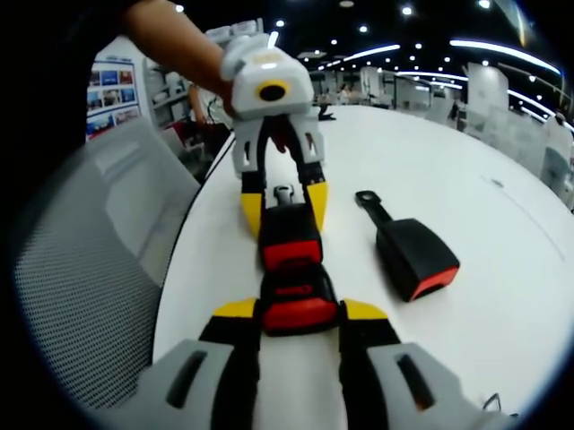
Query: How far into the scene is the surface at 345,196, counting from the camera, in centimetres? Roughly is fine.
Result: The depth is 24 cm.
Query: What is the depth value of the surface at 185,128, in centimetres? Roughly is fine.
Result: About 190 cm.
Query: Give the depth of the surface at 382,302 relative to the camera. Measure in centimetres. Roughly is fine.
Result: Roughly 12 cm from the viewpoint.
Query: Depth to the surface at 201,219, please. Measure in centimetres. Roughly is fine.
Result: Depth: 24 cm.
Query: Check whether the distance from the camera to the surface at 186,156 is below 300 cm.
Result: Yep
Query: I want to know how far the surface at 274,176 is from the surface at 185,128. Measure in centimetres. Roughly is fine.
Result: ~233 cm
